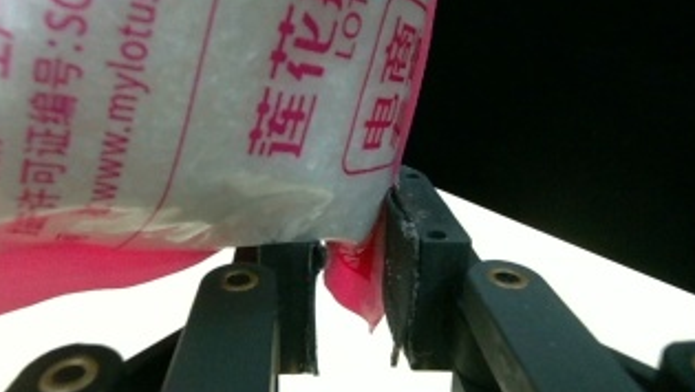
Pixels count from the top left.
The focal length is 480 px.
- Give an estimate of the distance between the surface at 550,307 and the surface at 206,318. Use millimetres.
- Close to 47 millimetres.
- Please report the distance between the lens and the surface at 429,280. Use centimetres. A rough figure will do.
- It's roughly 8 centimetres from the lens.
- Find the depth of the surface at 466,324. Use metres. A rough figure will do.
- I'd estimate 0.08 metres.
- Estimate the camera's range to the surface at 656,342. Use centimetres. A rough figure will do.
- Roughly 25 centimetres.
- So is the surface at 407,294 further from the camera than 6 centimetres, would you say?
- yes
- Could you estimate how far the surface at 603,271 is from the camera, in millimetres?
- I'd estimate 301 millimetres.
